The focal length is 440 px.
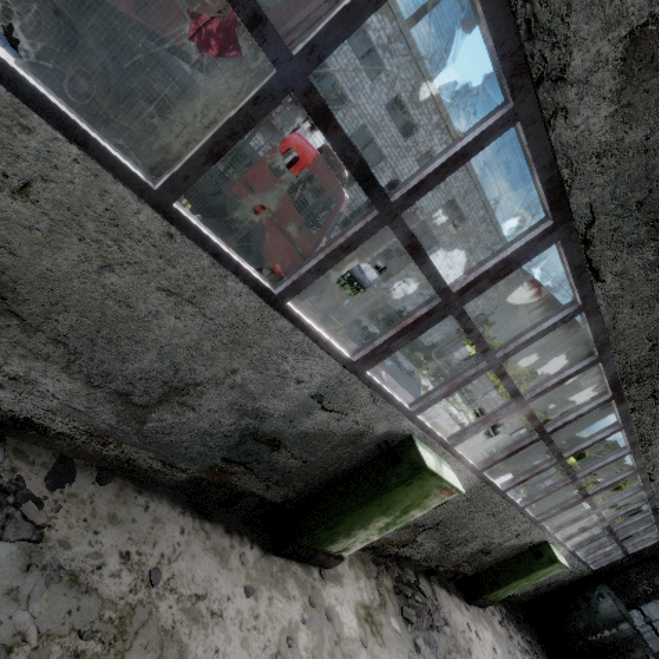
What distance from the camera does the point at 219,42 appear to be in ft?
28.3

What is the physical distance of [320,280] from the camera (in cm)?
1087

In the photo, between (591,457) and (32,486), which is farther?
(591,457)

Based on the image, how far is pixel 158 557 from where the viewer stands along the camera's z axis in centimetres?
443

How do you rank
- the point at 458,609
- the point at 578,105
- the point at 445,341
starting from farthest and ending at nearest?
the point at 445,341 → the point at 458,609 → the point at 578,105

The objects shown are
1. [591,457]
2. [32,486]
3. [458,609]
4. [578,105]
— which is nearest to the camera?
[578,105]

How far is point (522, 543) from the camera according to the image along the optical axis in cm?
1087

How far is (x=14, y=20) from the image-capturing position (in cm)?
887

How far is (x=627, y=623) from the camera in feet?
47.5

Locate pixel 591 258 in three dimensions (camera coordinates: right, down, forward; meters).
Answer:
(2.57, -0.70, 4.60)

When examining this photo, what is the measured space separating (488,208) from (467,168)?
419 centimetres

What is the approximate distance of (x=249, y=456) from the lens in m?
5.16

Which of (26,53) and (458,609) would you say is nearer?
(26,53)

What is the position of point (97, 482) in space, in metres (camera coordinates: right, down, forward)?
(-2.38, 1.56, 4.34)

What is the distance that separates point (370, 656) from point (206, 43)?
1110cm

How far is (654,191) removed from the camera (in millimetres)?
4242

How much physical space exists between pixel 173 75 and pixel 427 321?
19.3 m

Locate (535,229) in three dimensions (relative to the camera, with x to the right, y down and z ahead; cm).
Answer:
(187, -92, 425)

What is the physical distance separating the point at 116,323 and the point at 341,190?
687 cm

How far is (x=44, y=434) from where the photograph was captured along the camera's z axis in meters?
3.94

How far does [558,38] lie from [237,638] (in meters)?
6.00

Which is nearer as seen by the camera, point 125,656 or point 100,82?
point 125,656

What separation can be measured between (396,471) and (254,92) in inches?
183
